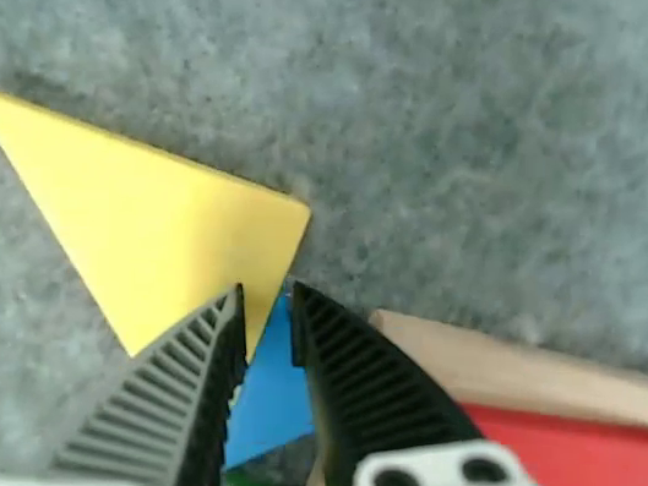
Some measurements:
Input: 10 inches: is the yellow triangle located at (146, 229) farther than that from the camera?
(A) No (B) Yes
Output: (A)
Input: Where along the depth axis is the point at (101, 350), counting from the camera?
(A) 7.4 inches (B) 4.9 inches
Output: (B)
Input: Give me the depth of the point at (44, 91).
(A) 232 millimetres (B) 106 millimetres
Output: (B)
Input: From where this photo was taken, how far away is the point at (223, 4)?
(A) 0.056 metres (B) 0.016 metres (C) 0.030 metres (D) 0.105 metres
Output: (D)
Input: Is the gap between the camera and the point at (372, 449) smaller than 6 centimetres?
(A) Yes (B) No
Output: (B)
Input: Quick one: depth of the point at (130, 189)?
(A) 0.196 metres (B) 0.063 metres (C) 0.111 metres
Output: (C)
